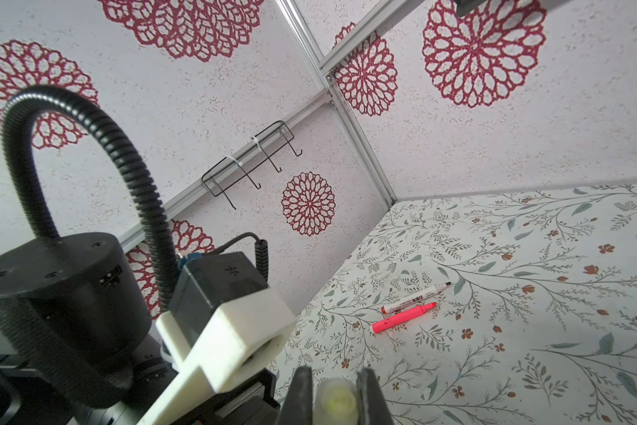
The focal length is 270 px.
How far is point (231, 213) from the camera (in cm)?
65.3
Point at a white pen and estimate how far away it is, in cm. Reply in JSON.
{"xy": [434, 289], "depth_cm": 46.4}
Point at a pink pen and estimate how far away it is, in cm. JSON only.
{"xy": [399, 319], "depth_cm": 46.2}
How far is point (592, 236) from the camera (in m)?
0.383
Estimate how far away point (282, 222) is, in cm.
72.5
